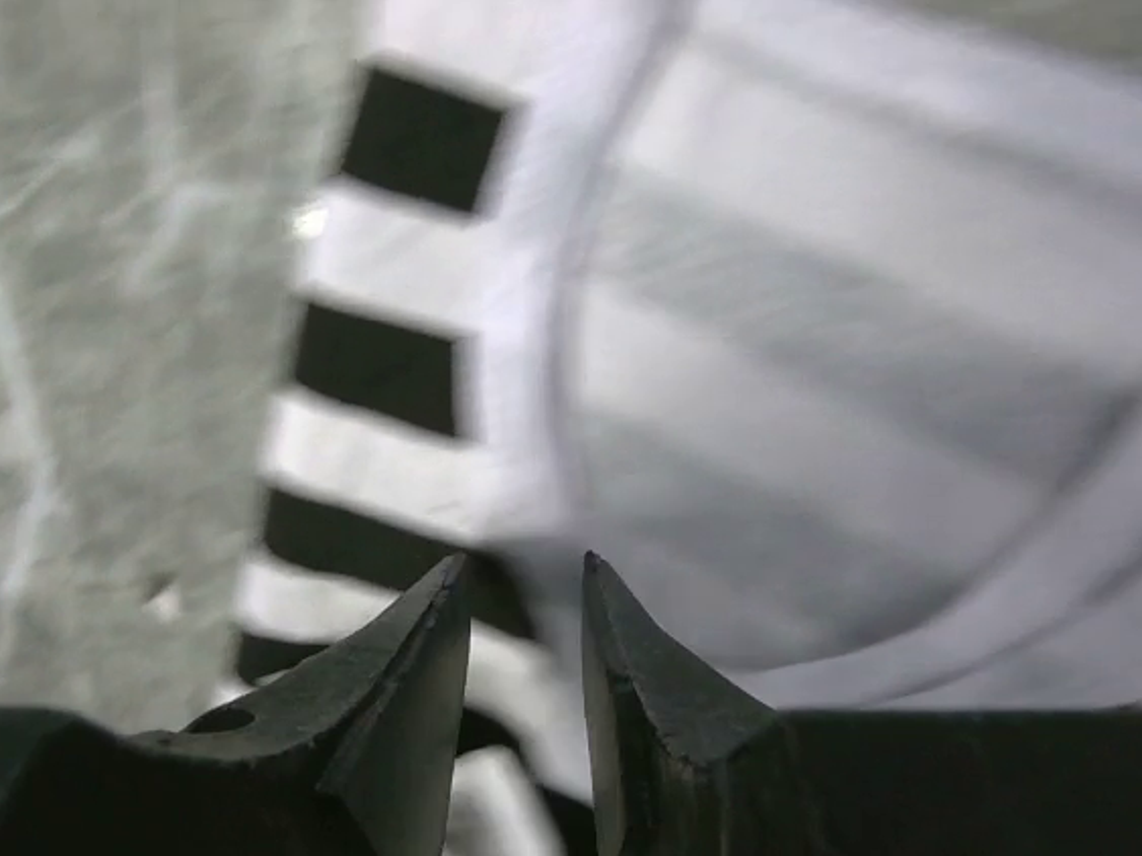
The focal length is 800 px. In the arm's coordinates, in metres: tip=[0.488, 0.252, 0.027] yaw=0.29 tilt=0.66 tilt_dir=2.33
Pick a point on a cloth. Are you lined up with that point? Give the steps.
Cloth: at (861, 301)
Going straight down, the gripper lands at: (533, 566)
Gap right in the picture ≈ 0.054 m
Gap up in the picture ≈ 0.052 m
Picture right, in the arm's axes = (cos(yaw), sin(yaw)) = (cos(0.29), sin(0.29)) = (0.958, 0.286)
Picture up, in the arm's axes = (-sin(yaw), cos(yaw)) = (-0.286, 0.958)
Move = gap right * picture right + gap up * picture up = 0.054 * (0.958, 0.286) + 0.052 * (-0.286, 0.958) = (0.037, 0.065) m
New position = tip + move = (0.488, 0.252) + (0.037, 0.065) = (0.525, 0.317) m
Distance to move = sqrt(0.037^2 + 0.065^2) = 0.075 m
Lined up (within 0.02 m)? 0.075 >= 0.02, so no
